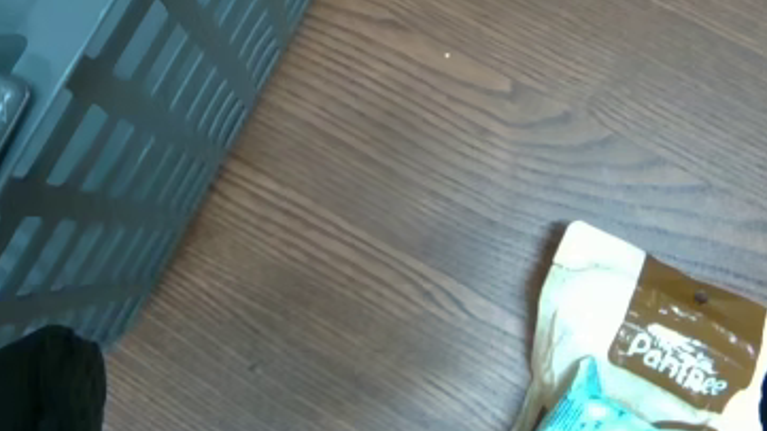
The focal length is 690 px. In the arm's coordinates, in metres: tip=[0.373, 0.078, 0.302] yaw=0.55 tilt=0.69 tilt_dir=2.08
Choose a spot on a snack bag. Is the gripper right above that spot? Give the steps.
Snack bag: pixel (657, 345)
Spot straight below the gripper: (403, 305)
Offset right in the picture ≈ 0.129 m
Offset up in the picture ≈ -0.017 m
Picture right, in the arm's axes = (cos(yaw), sin(yaw)) = (cos(0.55), sin(0.55)) = (0.853, 0.523)
Picture up, in the arm's axes = (-sin(yaw), cos(yaw)) = (-0.523, 0.853)
Move = offset right · picture right + offset up · picture up = 0.129 · (0.853, 0.523) + (-0.017) · (-0.523, 0.853) = (0.119, 0.053) m
Target = tip + move = (0.373, 0.078) + (0.119, 0.053) = (0.492, 0.131) m
Distance to move = √(0.119² + 0.053²) = 0.130 m
Lined up (within 0.02 m)? 0.130 ≥ 0.02, so no
